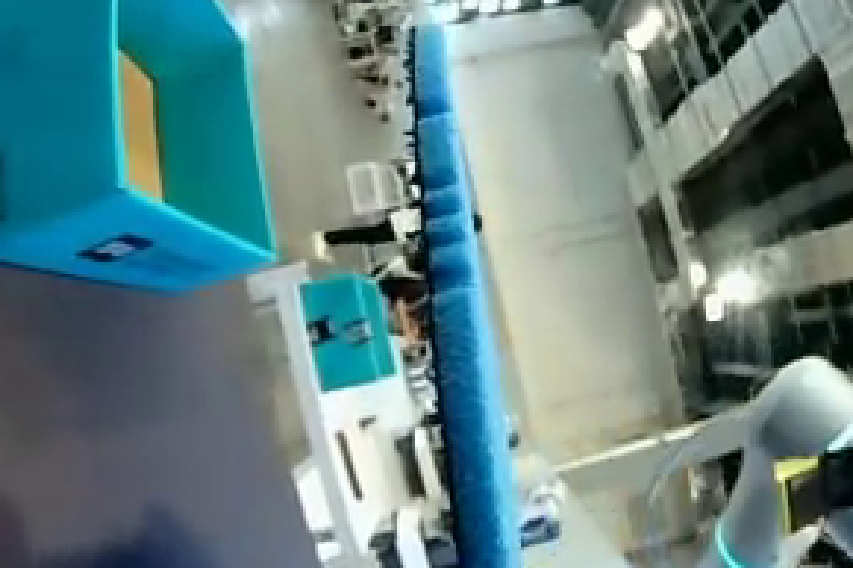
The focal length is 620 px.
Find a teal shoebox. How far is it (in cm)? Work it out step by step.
Pixel: (345, 307)
Endpoints: (339, 278), (360, 385)
Span in pixels = sqrt((360 - 339)^2 + (385 - 278)^2) = 109 px
Physical span: about 27.5 cm
Distance = focal length * physical span / span in pixels = 620 * 27.5 / 109 = 156.4 cm
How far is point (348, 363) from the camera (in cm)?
153.3
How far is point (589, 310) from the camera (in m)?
8.988
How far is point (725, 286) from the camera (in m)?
8.582
